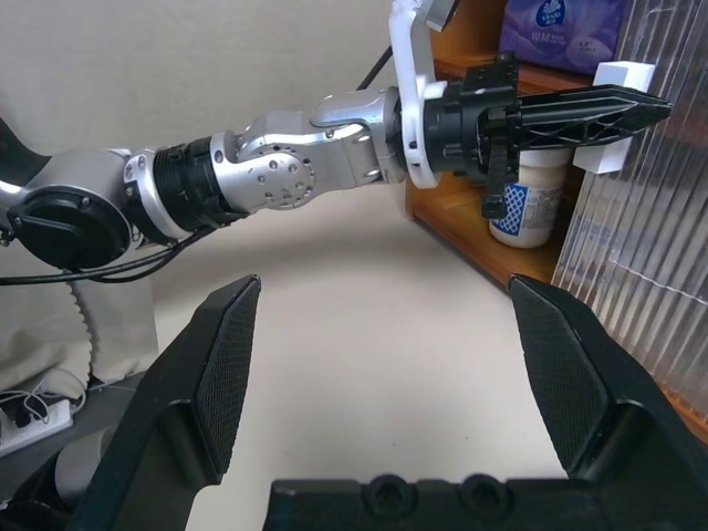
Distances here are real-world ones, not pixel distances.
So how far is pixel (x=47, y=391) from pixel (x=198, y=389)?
Around 1148 millimetres
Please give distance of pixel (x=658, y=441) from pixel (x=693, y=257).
Around 209 millimetres
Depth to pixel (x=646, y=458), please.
Around 64 millimetres
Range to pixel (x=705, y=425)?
Around 246 millimetres
